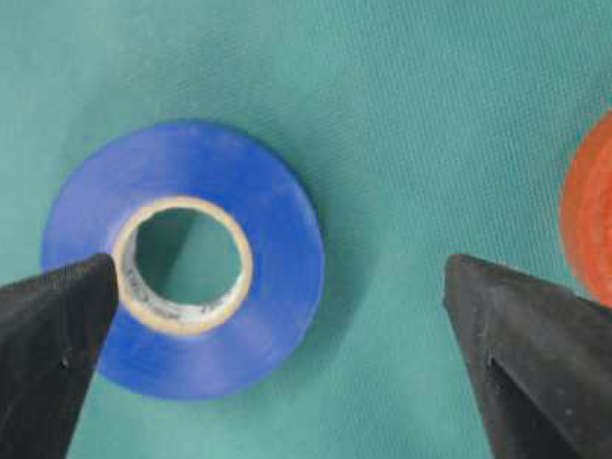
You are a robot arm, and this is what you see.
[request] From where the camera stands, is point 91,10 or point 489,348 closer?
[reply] point 489,348
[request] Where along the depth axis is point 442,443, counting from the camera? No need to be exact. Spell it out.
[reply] twenty-eight centimetres
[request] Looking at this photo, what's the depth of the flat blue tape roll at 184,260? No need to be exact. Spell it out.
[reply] twenty-six centimetres
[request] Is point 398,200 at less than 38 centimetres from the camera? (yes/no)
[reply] yes
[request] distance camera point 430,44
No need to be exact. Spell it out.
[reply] twenty-five centimetres
